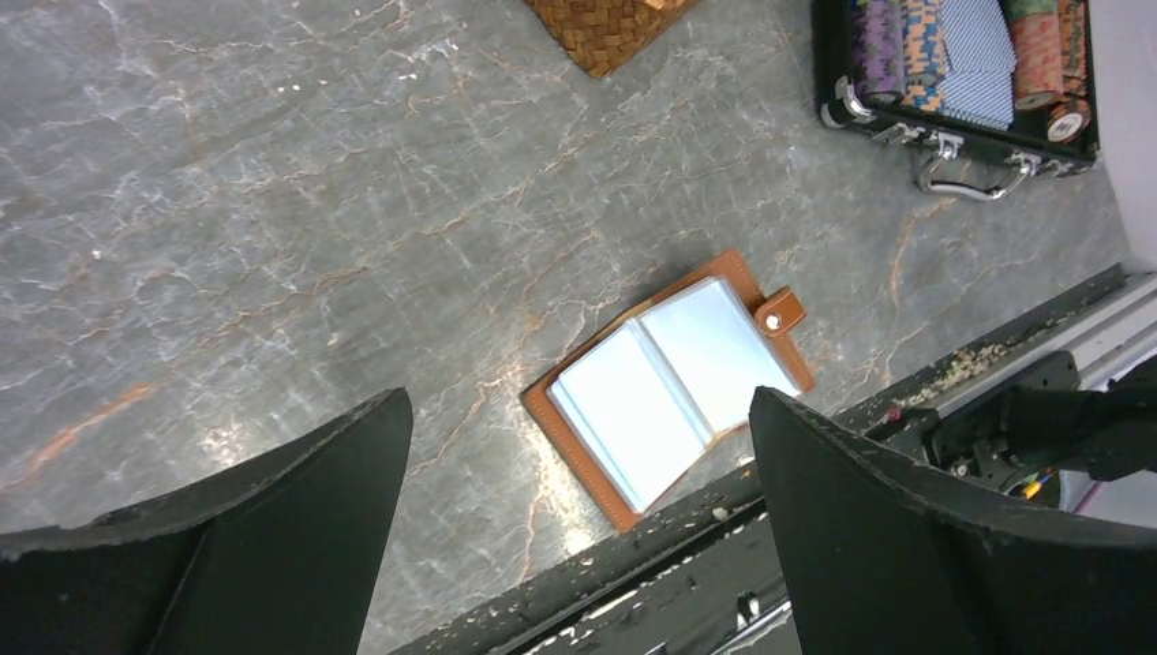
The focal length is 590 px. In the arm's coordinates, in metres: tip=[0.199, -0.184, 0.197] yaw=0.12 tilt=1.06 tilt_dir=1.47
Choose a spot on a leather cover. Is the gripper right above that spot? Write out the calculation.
Leather cover: pixel (777, 307)
Spot straight below the gripper: (457, 406)
Gap right in the picture ≈ 0.175 m
Gap up in the picture ≈ 0.056 m
Picture right, in the arm's axes = (cos(yaw), sin(yaw)) = (cos(0.12), sin(0.12)) = (0.993, 0.120)
Picture up, in the arm's axes = (-sin(yaw), cos(yaw)) = (-0.120, 0.993)
Move = gap right · picture right + gap up · picture up = 0.175 · (0.993, 0.120) + 0.056 · (-0.120, 0.993) = (0.167, 0.077) m
Goal = tip + move = (0.199, -0.184) + (0.167, 0.077) = (0.366, -0.107) m
Distance to move = √(0.167² + 0.077²) = 0.184 m
Lined up (within 0.02 m)? 0.184 ≥ 0.02, so no
